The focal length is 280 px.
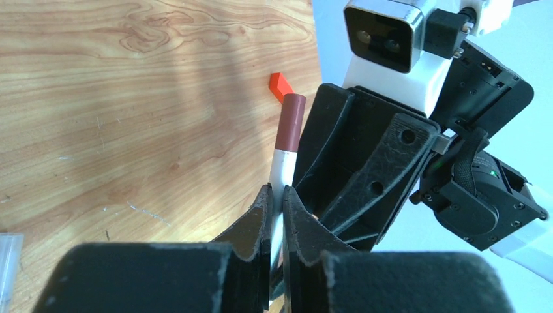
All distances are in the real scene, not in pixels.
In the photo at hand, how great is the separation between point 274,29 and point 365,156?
0.957 feet

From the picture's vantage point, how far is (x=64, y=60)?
16.2 centimetres

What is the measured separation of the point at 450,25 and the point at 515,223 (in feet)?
0.589

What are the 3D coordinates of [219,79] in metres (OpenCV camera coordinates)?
(-0.063, -0.080, 0.286)

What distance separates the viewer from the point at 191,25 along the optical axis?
0.826ft

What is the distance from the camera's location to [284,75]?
1.372 ft

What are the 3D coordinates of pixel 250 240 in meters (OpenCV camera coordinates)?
(-0.009, 0.023, 0.079)

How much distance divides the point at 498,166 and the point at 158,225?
29.8 centimetres

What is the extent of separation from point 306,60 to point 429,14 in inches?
14.75

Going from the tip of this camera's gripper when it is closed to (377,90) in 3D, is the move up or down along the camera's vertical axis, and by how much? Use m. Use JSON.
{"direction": "up", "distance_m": 0.061}

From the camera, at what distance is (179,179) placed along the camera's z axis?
0.238 meters

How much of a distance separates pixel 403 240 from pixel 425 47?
2.056 feet

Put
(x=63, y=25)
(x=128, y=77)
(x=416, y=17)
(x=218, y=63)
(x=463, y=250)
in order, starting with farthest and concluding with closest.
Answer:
1. (x=463, y=250)
2. (x=218, y=63)
3. (x=128, y=77)
4. (x=63, y=25)
5. (x=416, y=17)

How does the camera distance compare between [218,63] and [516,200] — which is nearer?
[516,200]

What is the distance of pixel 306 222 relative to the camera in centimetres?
9.6

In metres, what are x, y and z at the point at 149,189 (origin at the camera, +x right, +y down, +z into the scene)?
(-0.100, 0.023, 0.211)

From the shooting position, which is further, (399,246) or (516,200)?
(399,246)

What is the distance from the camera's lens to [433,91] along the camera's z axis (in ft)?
0.543

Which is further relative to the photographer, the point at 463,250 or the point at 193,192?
the point at 463,250

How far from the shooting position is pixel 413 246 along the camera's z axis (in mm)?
676

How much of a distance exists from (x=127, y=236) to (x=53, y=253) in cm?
4.4

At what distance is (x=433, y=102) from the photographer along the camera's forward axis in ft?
0.557

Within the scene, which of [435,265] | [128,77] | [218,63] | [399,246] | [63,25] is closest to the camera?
[435,265]

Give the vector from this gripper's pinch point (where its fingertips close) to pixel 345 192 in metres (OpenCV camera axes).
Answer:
(0.037, 0.001, 0.007)

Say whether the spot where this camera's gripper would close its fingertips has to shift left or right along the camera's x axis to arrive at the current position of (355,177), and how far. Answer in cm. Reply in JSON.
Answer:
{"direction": "right", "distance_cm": 4.2}

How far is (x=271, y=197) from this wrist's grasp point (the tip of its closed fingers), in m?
0.023

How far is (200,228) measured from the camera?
0.854 ft
